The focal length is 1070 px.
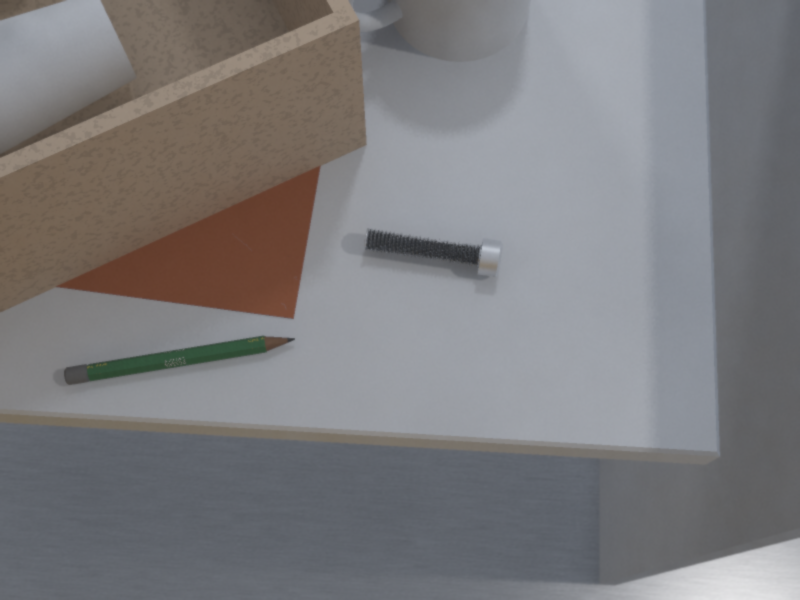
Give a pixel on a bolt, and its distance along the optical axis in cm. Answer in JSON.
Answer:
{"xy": [435, 249], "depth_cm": 53.7}

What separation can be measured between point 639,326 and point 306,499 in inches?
36.62

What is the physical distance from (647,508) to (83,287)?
752mm

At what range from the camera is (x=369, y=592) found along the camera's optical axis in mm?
1365

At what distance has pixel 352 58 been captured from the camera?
0.481m

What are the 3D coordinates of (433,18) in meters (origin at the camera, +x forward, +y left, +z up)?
(0.549, -0.017, 0.145)

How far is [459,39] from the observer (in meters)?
0.562

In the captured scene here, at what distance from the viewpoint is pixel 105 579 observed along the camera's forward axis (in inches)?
53.91

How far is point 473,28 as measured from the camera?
553 millimetres

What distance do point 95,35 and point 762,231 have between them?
509 millimetres

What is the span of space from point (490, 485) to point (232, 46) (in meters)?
0.933

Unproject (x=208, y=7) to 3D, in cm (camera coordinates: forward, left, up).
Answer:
(59.1, 10.6, 16.2)

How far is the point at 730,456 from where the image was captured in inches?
33.27

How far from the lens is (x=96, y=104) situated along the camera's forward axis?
57.2 cm

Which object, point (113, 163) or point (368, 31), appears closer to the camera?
point (113, 163)

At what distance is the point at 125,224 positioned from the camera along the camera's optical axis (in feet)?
1.703

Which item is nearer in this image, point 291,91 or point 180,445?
point 291,91

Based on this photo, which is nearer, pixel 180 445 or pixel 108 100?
pixel 108 100
